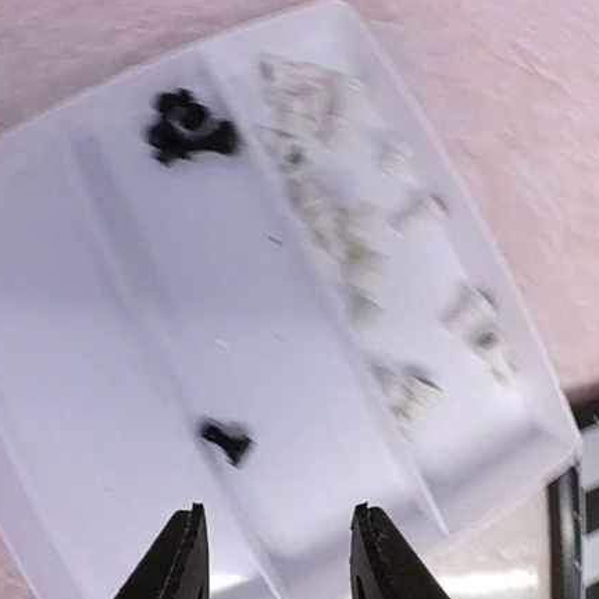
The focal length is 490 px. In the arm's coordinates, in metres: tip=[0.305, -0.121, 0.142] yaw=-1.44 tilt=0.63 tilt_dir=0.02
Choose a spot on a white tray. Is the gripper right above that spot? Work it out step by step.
White tray: pixel (109, 299)
Going straight down, the gripper lands at: (256, 441)
Gap right in the image ≈ -0.071 m
Gap up in the image ≈ 0.070 m
Image right, in the arm's axes = (cos(yaw), sin(yaw)) = (cos(-1.44), sin(-1.44)) = (0.130, -0.991)
Image up, in the arm's axes = (-sin(yaw), cos(yaw)) = (0.991, 0.130)
Move = gap right × image right + gap up × image up = -0.071 × (0.130, -0.991) + 0.070 × (0.991, 0.130) = (0.060, 0.079) m
New position = tip + move = (0.305, -0.121) + (0.060, 0.079) = (0.365, -0.042) m
Length of the move = √(0.060² + 0.079²) = 0.099 m
Lined up (within 0.02 m)? 0.099 ≥ 0.02, so no
